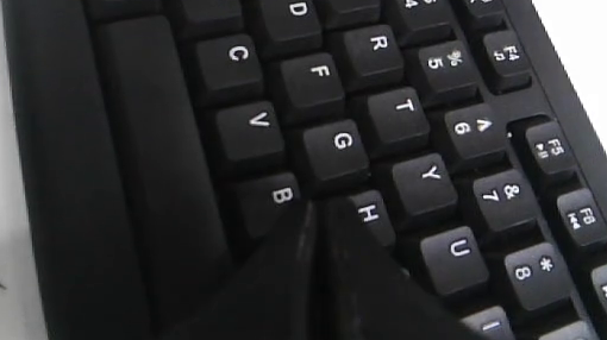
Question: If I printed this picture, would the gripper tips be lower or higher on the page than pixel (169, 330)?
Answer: higher

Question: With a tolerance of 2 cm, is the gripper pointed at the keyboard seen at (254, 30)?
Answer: nope

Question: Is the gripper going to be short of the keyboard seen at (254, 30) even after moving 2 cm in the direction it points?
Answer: yep

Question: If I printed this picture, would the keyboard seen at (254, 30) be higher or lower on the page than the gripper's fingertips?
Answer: higher

